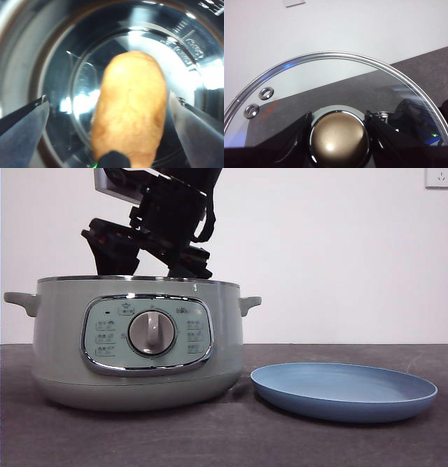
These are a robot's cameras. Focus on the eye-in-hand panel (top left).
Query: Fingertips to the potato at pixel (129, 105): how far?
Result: about 0.6in
